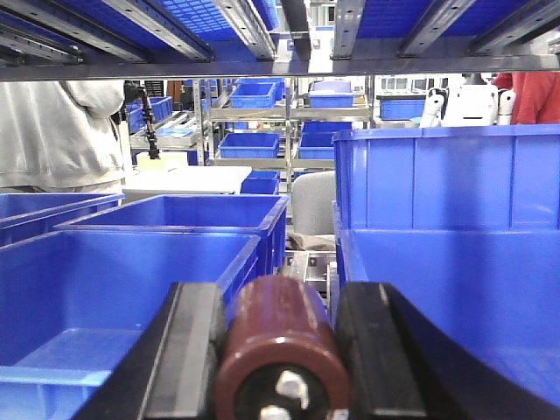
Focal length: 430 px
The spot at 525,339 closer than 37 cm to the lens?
No.
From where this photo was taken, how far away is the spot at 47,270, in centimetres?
About 61.5 cm.
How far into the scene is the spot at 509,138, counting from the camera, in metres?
About 0.568 m.
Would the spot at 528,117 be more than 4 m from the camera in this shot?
No.
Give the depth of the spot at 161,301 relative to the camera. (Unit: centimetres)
About 65.3 cm.
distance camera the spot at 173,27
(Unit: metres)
About 0.779 m.
